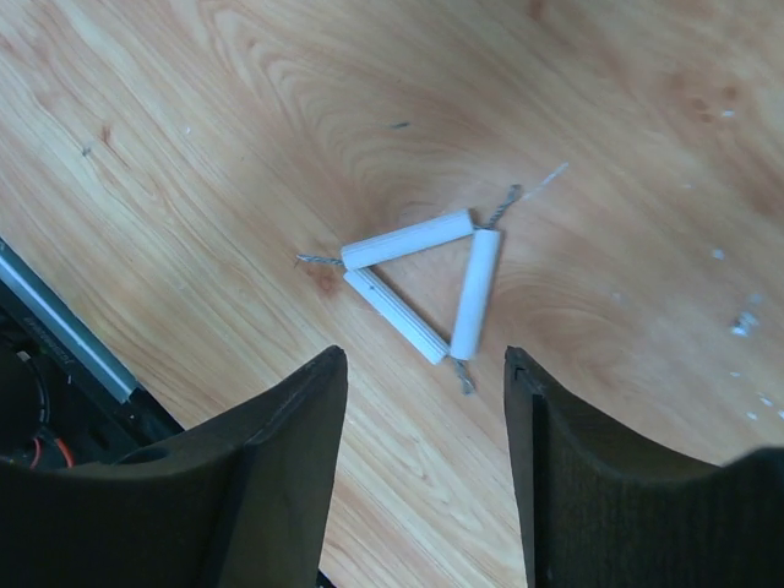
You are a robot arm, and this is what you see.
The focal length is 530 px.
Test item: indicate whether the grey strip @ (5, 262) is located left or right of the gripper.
left
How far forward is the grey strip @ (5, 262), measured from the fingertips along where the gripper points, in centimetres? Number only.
10.9
